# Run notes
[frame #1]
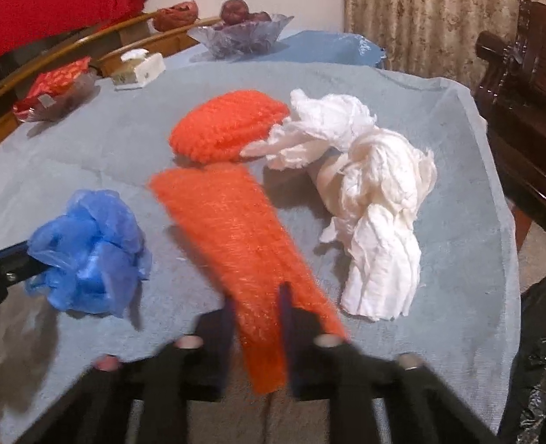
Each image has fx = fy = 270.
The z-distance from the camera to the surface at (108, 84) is 23.2 in.
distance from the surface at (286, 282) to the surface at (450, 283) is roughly 3.9 in
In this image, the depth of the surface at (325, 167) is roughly 6.1 in.
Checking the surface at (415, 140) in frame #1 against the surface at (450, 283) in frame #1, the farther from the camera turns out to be the surface at (415, 140) in frame #1.
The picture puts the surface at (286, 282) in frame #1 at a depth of 4.7 in.
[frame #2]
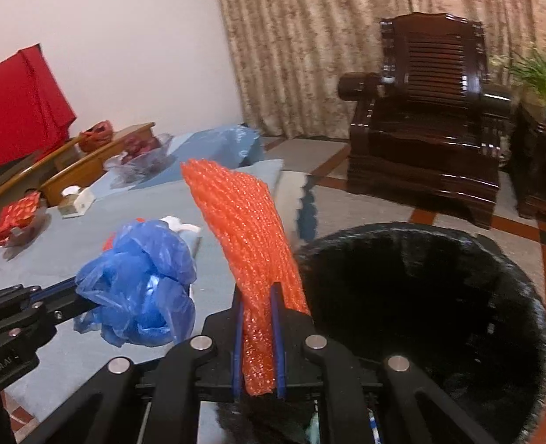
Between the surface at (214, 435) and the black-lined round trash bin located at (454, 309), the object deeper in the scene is the black-lined round trash bin located at (454, 309).
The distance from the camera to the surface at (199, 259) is 15.5 in.
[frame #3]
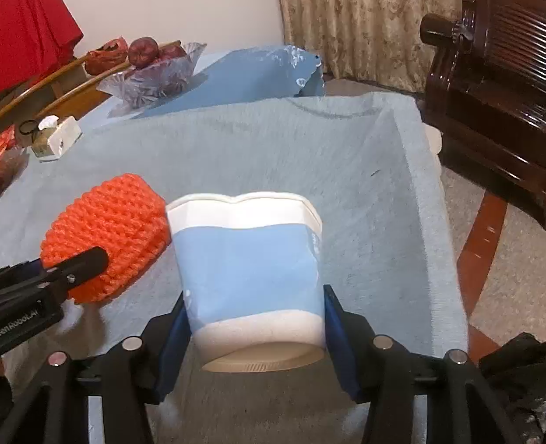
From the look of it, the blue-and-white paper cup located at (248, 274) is 3.9 in from the camera.
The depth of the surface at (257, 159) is 9.8 in.
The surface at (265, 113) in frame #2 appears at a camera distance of 98.7 in.
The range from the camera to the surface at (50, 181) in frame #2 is 43.0 in.
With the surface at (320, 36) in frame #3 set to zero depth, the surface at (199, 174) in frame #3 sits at -60.6 in.
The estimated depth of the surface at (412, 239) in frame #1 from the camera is 4.7 in.
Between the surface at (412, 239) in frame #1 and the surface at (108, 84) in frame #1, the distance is 32.2 in.
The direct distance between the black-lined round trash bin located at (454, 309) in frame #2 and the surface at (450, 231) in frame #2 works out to 4.0 in.
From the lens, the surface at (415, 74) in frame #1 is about 66.4 in away.
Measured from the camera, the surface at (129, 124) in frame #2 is 68.7 in away.
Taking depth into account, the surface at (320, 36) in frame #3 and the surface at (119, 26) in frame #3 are 59.8 in apart.
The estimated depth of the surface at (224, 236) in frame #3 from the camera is 4.2 in.
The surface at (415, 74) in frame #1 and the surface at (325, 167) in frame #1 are 86.9 in apart.
